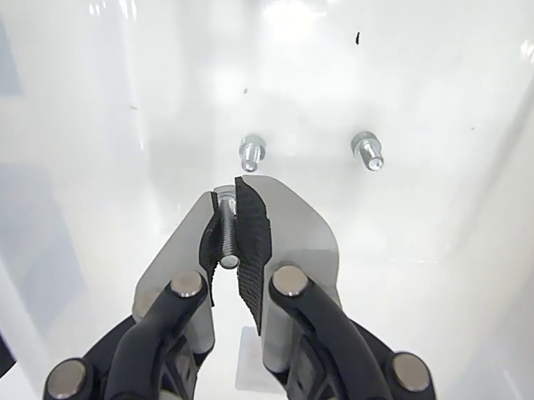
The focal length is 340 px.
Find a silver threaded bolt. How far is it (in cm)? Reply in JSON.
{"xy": [228, 213], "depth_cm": 12.6}
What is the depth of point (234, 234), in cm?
12.5
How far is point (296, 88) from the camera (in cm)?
14.8
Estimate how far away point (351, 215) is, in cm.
18.3
